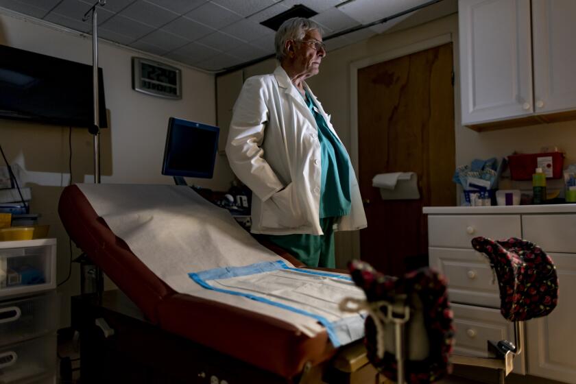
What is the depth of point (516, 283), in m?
0.987
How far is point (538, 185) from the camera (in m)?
2.055
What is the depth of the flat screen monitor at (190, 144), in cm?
199.6
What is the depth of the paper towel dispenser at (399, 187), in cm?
273.2
